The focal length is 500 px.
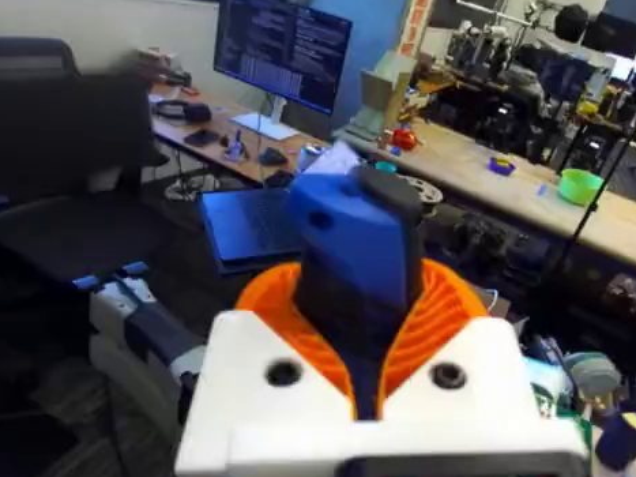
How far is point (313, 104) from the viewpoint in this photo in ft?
6.41

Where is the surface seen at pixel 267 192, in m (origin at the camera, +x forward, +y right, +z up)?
(1.375, -0.136, 0.125)

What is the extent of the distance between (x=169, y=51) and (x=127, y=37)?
271 mm

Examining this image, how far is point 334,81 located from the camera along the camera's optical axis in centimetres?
187.3

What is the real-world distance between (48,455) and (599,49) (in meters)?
6.80

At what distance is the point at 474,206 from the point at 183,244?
1.48 meters

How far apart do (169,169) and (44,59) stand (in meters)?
1.29

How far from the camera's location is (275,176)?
1700 mm

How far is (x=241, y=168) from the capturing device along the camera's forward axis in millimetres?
1721

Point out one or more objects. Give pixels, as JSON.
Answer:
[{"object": "blue screwdriver", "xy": [352, 247]}]

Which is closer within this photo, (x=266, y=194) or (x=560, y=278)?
(x=266, y=194)

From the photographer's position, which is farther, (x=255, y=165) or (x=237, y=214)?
(x=255, y=165)

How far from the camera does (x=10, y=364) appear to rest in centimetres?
178.6

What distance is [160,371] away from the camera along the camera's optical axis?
55.2 centimetres

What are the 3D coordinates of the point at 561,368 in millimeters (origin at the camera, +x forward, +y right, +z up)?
(1012, 509, -272)

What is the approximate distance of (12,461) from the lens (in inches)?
58.86

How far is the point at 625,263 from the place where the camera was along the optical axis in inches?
74.80

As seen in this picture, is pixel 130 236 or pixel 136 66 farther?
pixel 136 66
